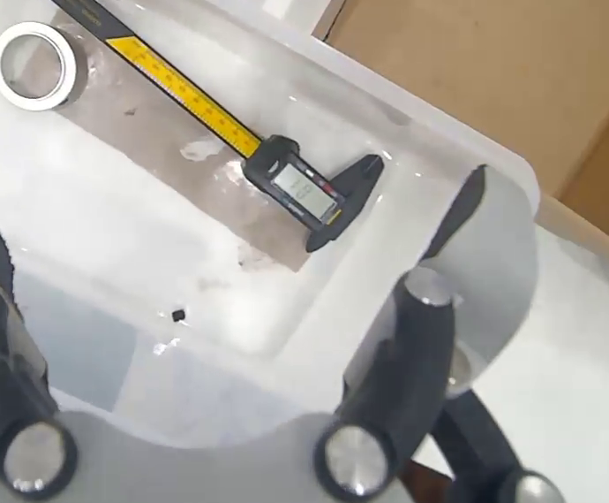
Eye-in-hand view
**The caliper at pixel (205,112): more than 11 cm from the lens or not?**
yes

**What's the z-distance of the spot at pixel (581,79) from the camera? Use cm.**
29.2 cm

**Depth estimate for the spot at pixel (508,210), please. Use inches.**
4.0 in

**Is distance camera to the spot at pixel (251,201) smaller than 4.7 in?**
no

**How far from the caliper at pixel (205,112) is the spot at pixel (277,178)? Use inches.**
2.3 in

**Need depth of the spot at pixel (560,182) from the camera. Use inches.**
12.4 in

